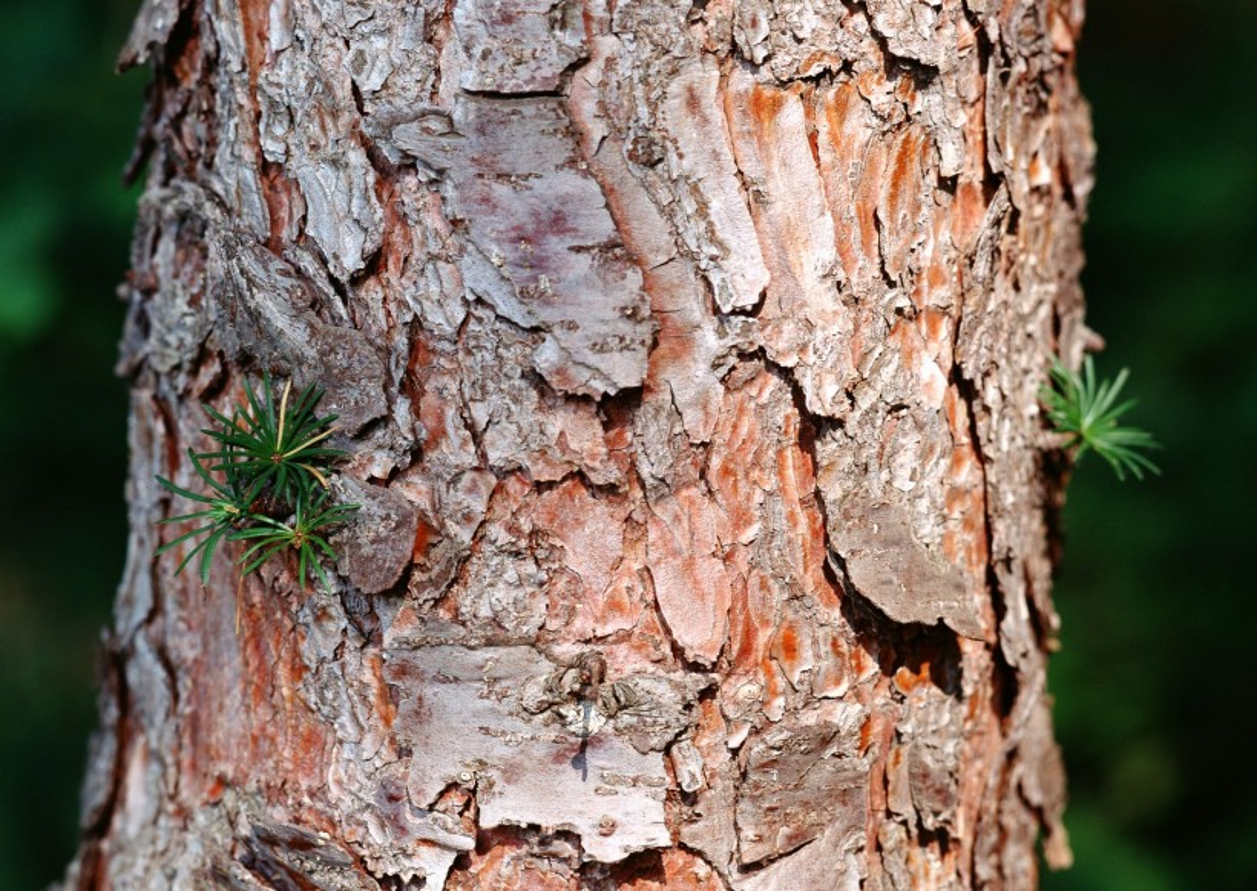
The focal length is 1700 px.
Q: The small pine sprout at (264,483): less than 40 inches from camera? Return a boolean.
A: true
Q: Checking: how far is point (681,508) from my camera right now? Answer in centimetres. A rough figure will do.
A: 51 centimetres
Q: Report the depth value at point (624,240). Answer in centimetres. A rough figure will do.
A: 50 centimetres
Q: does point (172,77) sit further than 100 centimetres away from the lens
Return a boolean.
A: false
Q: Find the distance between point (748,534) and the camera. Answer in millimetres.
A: 514 millimetres
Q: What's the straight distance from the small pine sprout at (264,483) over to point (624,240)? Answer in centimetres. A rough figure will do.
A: 13 centimetres
